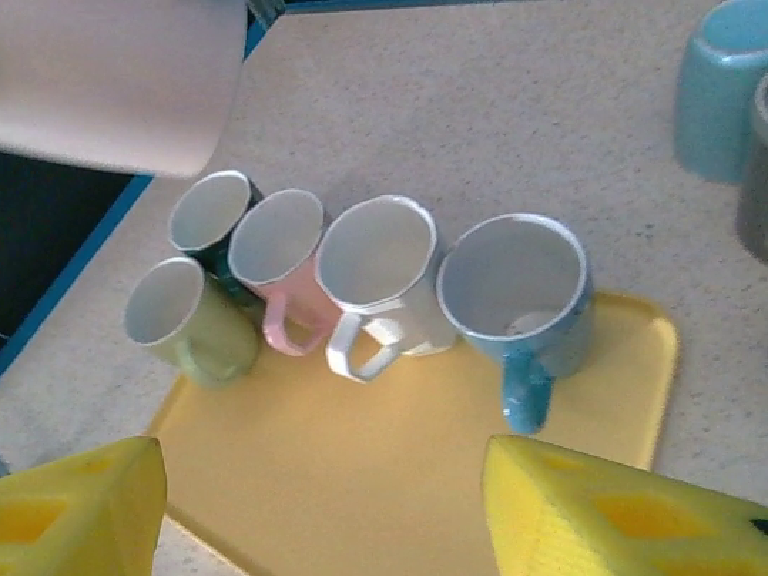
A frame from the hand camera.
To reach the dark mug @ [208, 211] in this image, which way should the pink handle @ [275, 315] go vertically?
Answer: up
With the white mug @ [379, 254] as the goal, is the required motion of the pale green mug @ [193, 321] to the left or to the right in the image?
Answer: right
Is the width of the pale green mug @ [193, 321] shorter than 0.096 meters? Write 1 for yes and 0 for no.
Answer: 1
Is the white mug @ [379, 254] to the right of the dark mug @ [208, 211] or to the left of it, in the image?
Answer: right
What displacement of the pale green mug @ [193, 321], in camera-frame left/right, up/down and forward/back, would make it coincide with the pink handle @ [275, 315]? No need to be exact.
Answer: right by 0.07 meters; up by 0.01 meters; back by 0.04 meters
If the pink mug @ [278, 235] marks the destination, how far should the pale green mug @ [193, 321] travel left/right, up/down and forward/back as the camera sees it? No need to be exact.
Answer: right by 0.06 meters; up by 0.07 meters; forward by 0.01 meters
